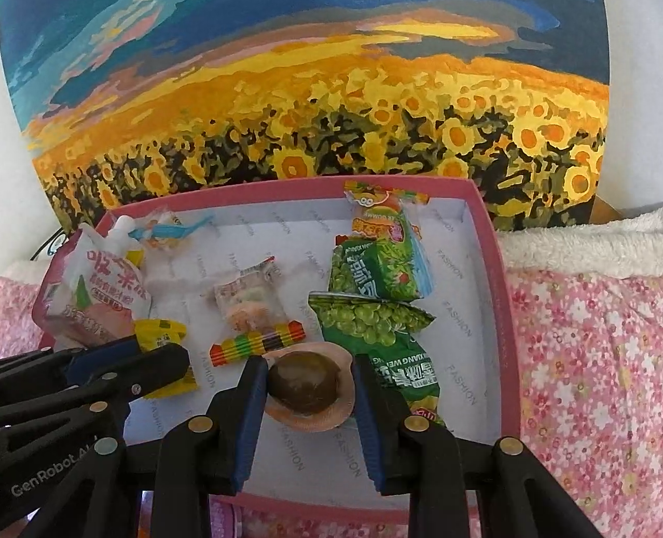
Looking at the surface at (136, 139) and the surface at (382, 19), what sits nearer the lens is the surface at (382, 19).
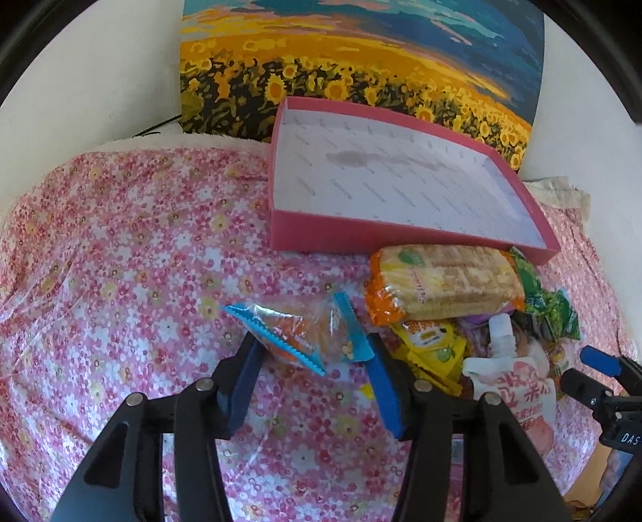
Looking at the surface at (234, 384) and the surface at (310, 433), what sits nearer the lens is the surface at (234, 384).
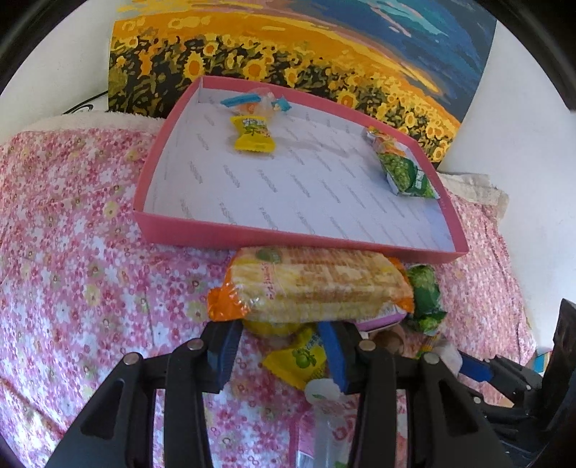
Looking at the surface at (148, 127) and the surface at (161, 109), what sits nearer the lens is the surface at (148, 127).
